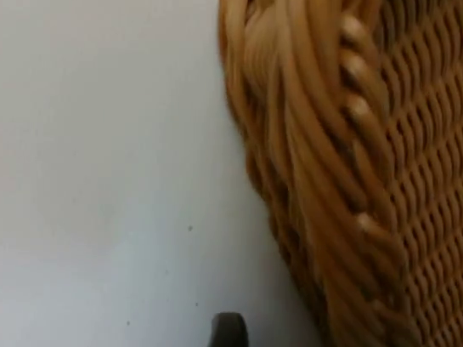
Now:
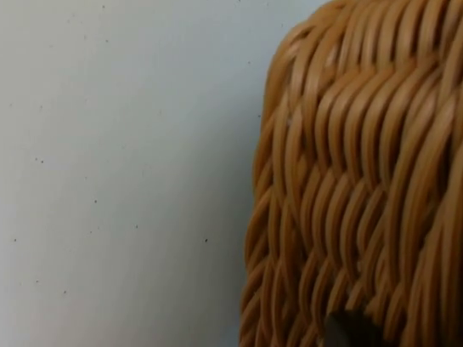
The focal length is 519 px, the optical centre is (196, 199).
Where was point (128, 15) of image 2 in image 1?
out of view
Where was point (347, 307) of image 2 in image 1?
moved
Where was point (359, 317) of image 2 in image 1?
on the gripper
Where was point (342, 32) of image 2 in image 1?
out of view
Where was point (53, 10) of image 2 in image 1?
out of view
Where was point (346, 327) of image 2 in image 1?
on the gripper
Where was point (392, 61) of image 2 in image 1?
out of view
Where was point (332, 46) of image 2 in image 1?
out of view
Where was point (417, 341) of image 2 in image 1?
on the gripper
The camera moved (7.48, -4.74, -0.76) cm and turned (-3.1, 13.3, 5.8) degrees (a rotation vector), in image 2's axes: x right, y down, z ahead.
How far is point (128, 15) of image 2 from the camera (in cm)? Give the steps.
Same point in image 1: out of view, so can't triangulate
Depth by eye ≈ 21.5 cm
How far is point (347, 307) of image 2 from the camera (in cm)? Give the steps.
Same point in image 1: it moved, so can't triangulate
Depth by eye ≈ 12.3 cm
